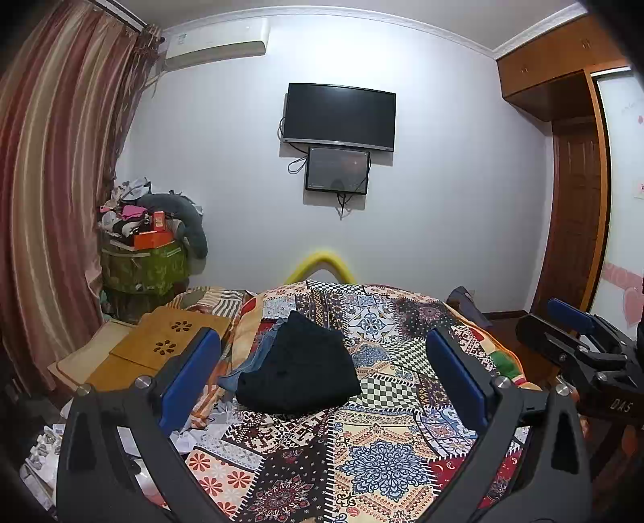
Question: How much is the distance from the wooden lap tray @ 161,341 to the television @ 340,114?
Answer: 155.0 centimeters

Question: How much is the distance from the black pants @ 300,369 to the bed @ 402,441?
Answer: 32.4 centimeters

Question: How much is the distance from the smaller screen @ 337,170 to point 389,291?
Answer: 85.9 centimeters

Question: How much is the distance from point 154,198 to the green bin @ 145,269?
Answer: 48.7 centimeters

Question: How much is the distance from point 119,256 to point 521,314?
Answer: 345.8 centimeters

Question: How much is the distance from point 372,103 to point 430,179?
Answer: 67.0 centimeters

